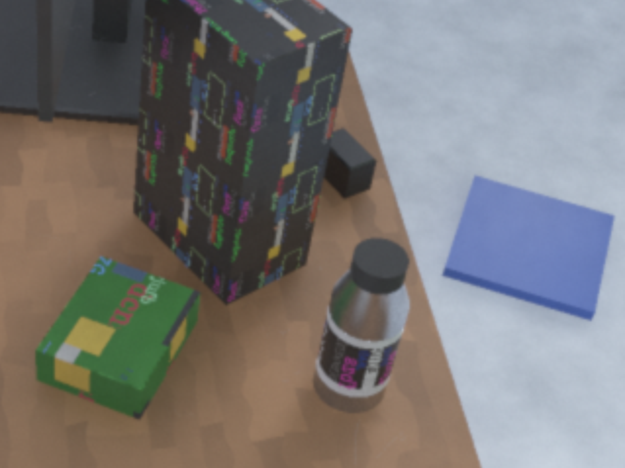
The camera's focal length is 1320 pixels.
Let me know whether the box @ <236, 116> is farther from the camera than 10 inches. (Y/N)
Y
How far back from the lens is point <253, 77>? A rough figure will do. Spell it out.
twenty-seven inches
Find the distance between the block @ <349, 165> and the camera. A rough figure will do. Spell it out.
thirty-five inches
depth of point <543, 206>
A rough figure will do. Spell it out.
thirty-six inches
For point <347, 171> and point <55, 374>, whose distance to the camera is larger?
point <347, 171>
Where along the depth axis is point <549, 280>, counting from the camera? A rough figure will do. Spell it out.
thirty-four inches
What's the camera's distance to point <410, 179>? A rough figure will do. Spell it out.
thirty-six inches
